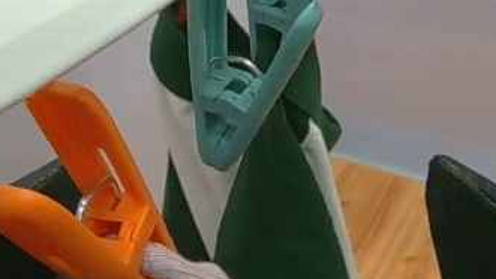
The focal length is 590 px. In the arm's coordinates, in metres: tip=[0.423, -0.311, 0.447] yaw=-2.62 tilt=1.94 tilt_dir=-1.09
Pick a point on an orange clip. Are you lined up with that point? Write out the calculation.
Orange clip: pixel (122, 209)
Going straight down, the gripper lands at: (256, 177)
Offset right in the image ≈ -0.022 m
Offset up in the image ≈ -0.037 m
Image right, in the arm's axes = (cos(yaw), sin(yaw)) = (cos(-2.62), sin(-2.62)) = (-0.867, -0.498)
Image up, in the arm's axes = (-sin(yaw), cos(yaw)) = (0.498, -0.867)
Move = offset right × image right + offset up × image up = -0.022 × (-0.867, -0.498) + (-0.037) × (0.498, -0.867) = (0.001, 0.043) m
Target = tip + move = (0.423, -0.311) + (0.001, 0.043) = (0.424, -0.268) m
Distance to move = √(0.001² + 0.043²) = 0.043 m
Lined up (within 0.02 m)? 0.043 ≥ 0.02, so no
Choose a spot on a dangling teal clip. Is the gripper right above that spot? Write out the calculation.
Dangling teal clip: pixel (236, 93)
Going straight down, the gripper lands at: (256, 177)
Offset right in the image ≈ -0.004 m
Offset up in the image ≈ 0.014 m
Image right, in the arm's axes = (cos(yaw), sin(yaw)) = (cos(-2.62), sin(-2.62)) = (-0.867, -0.498)
Image up, in the arm's axes = (-sin(yaw), cos(yaw)) = (0.498, -0.867)
Move = offset right × image right + offset up × image up = -0.004 × (-0.867, -0.498) + 0.014 × (0.498, -0.867) = (0.010, -0.010) m
Target = tip + move = (0.423, -0.311) + (0.010, -0.010) = (0.433, -0.321) m
Distance to move = √(0.010² + (-0.010)²) = 0.014 m
Lined up (within 0.02 m)? 0.014 < 0.02, so yes
